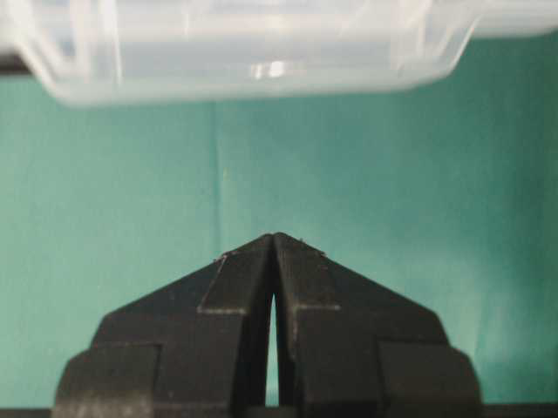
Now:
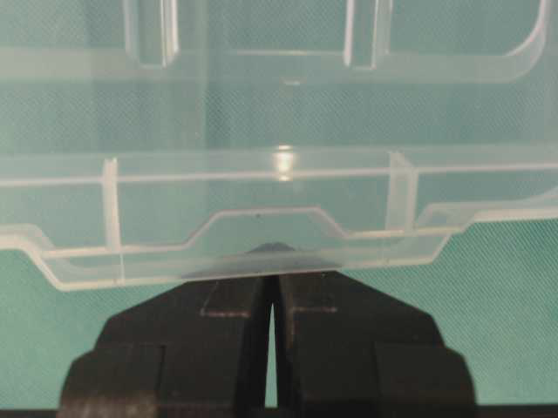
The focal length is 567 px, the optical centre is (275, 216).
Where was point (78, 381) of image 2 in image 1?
on the gripper
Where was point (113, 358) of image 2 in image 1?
on the gripper
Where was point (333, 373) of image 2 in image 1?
on the gripper
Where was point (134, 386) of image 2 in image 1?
on the gripper
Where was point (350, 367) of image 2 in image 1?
on the gripper
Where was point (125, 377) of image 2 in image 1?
on the gripper
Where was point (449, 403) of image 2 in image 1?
on the gripper
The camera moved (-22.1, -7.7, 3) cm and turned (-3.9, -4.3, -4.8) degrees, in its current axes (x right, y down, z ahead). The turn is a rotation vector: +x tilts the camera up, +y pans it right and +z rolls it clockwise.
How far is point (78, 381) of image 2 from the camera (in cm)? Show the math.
Same point in image 1: it moves with the camera, so can't triangulate
Depth by eye ≈ 7.1 cm
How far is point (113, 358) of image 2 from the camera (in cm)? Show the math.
Same point in image 1: it moves with the camera, so can't triangulate
Depth by eye ≈ 7.5 cm
